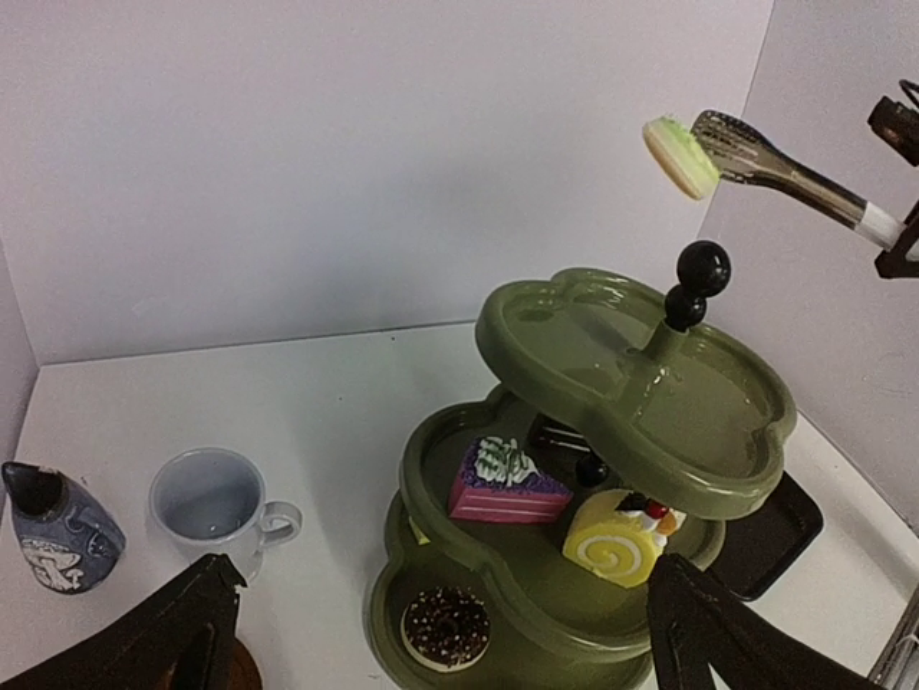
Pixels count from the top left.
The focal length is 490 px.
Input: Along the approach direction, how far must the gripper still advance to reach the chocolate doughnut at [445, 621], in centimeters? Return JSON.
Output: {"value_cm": 13.8}
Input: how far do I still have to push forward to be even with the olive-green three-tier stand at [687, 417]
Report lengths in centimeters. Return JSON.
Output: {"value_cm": 12.8}
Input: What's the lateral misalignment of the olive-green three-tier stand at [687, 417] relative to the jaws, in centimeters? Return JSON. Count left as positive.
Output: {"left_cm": -12.4}
